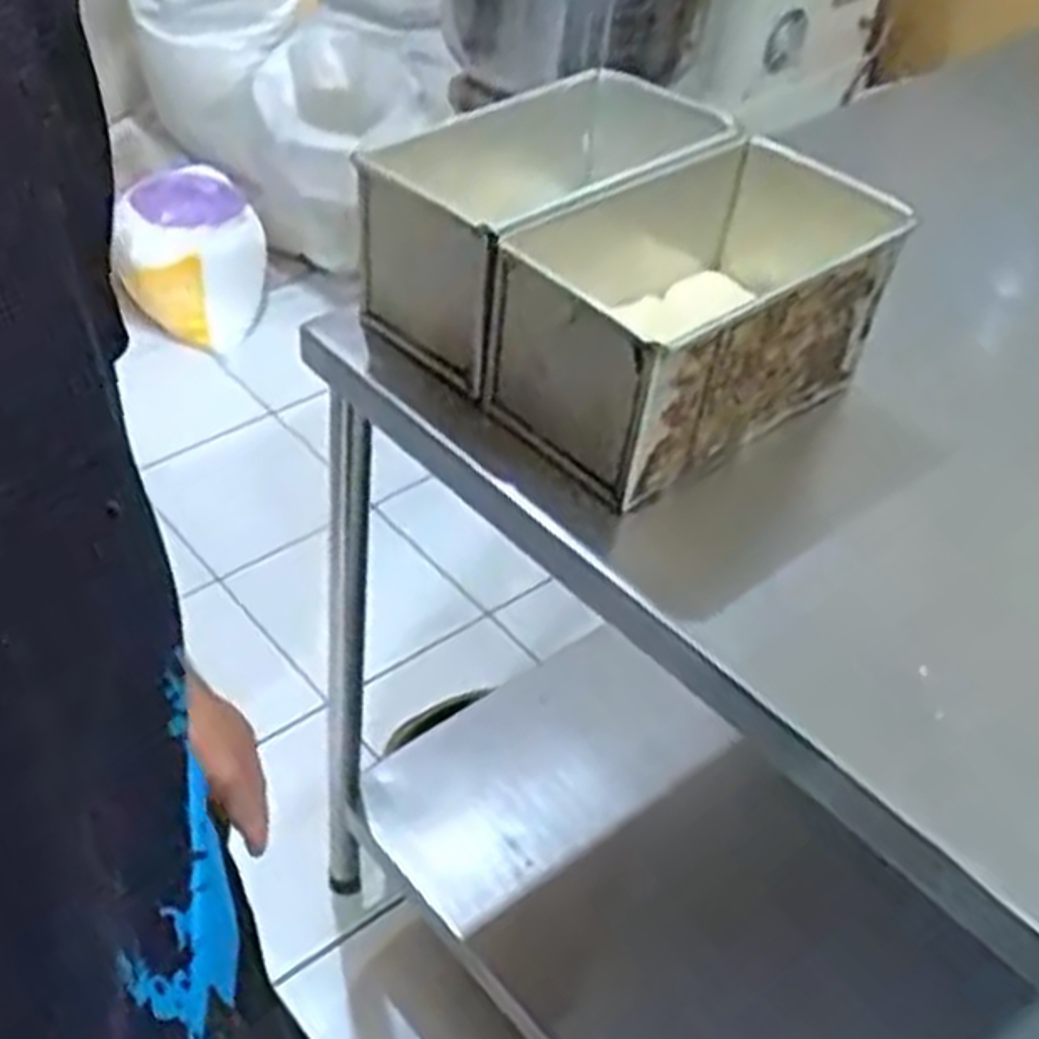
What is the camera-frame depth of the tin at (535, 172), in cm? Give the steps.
Opposite edges: (624, 73), (376, 329)
Real size parallel to the image plane ≈ 27.5 cm
Size in the image = √((624 - 376)² + (329 - 73)²) = 356 px
Focal length ≈ 1230 px
Depth = focal length · real size / size in the image = 1230 · 27.5 / 356 = 95.0 cm
